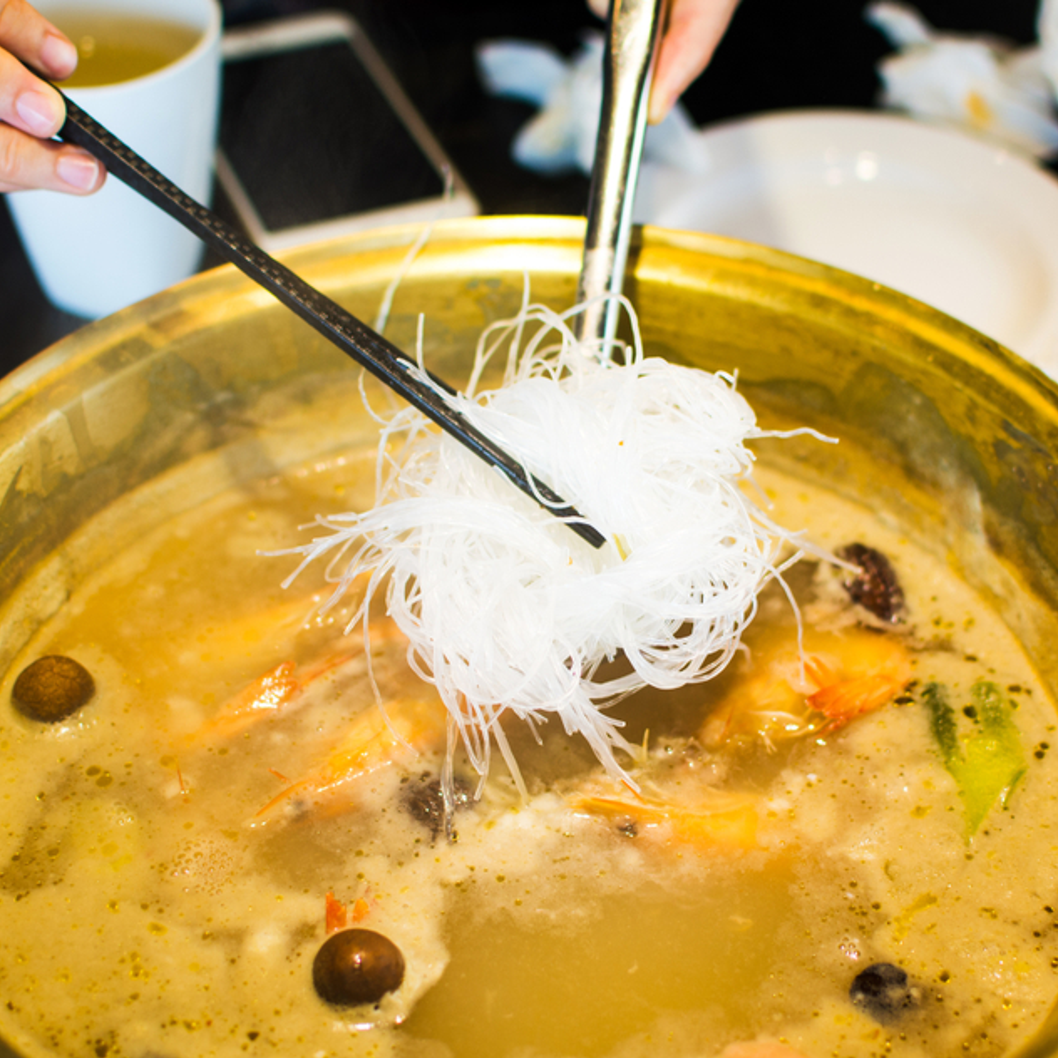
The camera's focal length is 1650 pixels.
For my lab report, what is the width of the noodle bundle (inches)? Just the number.
=> 3.4
For my lab report, what is the width of the cooked shrimp near <809, 687> (inches)? Just the number.
=> 0.9
What depth does the camera see the cooked shrimp near <809, 687> at (inches)? Just the number.
=> 14.0
At what distance from the camera does the white plate near <911, 221> appear (inches)? Just the number.
=> 20.6
How far back from the lens is the white napkin near <573, 107> (inches)? Just the number.
=> 19.7
